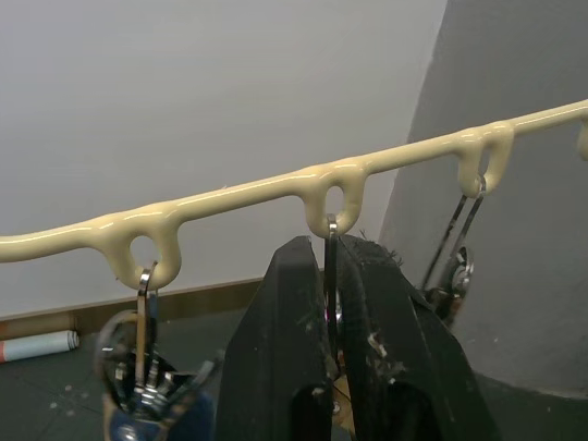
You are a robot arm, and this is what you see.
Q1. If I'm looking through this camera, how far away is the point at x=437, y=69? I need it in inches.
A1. ~33.1 inches

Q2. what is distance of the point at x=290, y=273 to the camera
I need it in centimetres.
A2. ~7.9 centimetres

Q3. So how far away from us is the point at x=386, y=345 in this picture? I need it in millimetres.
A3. ~63 millimetres

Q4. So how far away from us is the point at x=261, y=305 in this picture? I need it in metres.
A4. ~0.073 metres

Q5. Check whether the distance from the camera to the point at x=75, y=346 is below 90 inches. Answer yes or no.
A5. Yes

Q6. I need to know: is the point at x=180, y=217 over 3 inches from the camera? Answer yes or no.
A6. Yes

